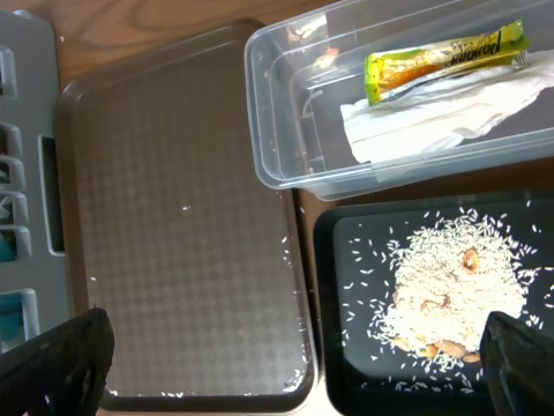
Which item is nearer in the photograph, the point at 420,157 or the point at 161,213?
the point at 420,157

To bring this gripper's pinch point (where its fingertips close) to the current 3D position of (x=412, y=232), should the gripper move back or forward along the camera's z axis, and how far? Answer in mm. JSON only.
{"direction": "forward", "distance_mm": 248}

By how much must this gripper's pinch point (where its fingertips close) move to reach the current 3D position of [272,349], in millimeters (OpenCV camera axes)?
(-7, 111, 291)

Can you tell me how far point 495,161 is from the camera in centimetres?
29.7

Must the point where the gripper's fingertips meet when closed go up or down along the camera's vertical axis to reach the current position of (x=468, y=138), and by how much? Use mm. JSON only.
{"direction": "up", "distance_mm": 94}

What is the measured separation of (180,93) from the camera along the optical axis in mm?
434

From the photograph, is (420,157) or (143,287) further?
(143,287)

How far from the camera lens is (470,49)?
0.305 m

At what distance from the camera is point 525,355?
0.246 ft

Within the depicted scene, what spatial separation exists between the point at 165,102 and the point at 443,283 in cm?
35.6

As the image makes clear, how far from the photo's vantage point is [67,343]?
80mm

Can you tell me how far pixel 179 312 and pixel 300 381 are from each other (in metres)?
0.154

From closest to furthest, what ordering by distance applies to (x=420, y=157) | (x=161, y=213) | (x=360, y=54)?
(x=420, y=157), (x=360, y=54), (x=161, y=213)

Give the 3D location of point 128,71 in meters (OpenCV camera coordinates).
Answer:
(-0.179, -0.166, 0.459)

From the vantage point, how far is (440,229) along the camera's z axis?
1.097 ft

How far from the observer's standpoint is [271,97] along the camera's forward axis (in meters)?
0.338

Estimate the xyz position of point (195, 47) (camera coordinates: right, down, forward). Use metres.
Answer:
(-0.092, -0.182, 0.428)

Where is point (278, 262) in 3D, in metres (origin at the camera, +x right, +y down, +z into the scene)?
(0.002, 0.056, 0.386)

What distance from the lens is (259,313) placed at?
15.44 inches

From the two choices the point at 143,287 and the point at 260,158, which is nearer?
the point at 260,158

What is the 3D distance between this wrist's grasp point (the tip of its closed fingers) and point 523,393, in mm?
53

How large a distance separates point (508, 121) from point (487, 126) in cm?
2.2

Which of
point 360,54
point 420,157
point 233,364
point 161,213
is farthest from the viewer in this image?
point 161,213

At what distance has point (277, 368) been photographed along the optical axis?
0.383 metres

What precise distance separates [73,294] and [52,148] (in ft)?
0.605

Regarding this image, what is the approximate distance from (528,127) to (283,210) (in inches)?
9.14

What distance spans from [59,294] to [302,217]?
1.020ft
